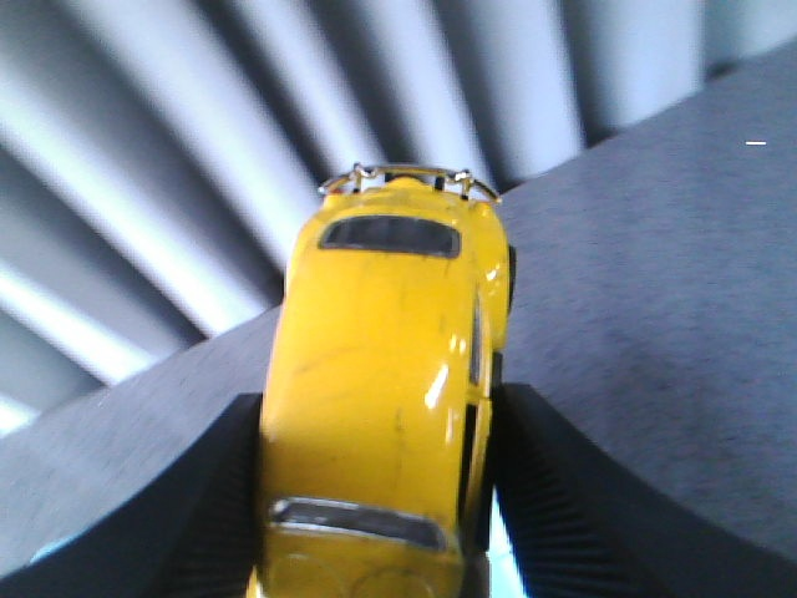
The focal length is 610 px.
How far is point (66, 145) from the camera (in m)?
0.40
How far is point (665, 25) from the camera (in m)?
0.48
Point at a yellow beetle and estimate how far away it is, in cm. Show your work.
Position in the image: (391, 333)
Edge pixels: (268, 374), (488, 396)
Span in pixels = sqrt((488 - 268)**2 + (396 - 374)**2) = 221 px
Physical span ~ 3.6 cm
Depth = focal length * physical span / span in pixels = 610 * 3.6 / 221 = 9.9 cm
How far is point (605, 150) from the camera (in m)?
0.56
